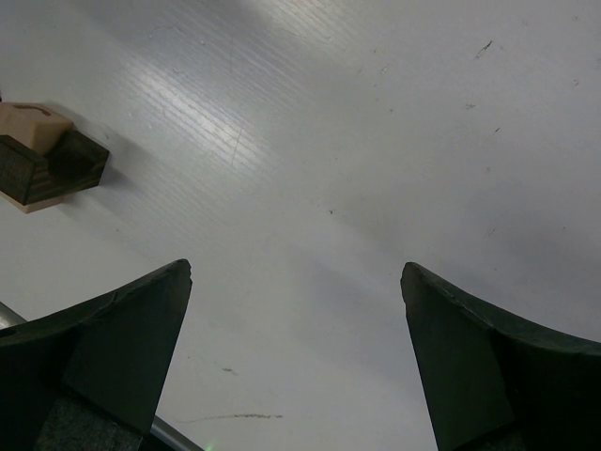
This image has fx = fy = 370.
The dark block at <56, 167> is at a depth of 23.5 centimeters.
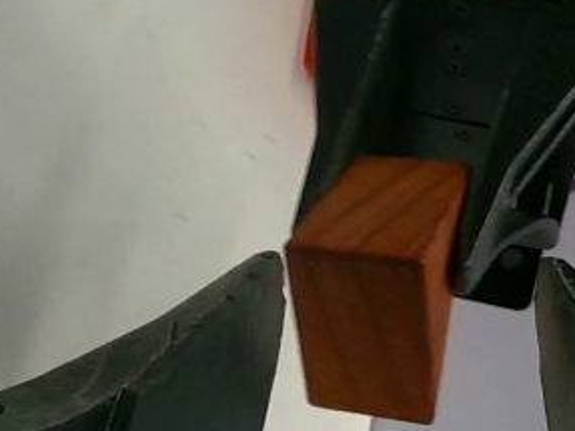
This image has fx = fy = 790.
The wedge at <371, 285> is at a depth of 15.6 centimeters.
